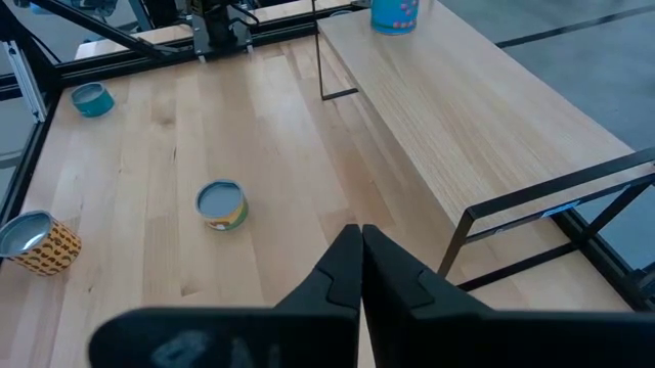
<question>alignment move for the blue-labelled can?
(A) right 8 centimeters; down 11 centimeters
(B) left 8 centimeters; down 11 centimeters
(C) right 8 centimeters; up 11 centimeters
(D) left 8 centimeters; up 11 centimeters</question>
<answer>(C)</answer>
<question>In the approach direction, what's the distance between the fingertips and the blue-labelled can?
(A) 40 centimeters
(B) 100 centimeters
(C) 26 centimeters
(D) 64 centimeters</question>
<answer>(A)</answer>
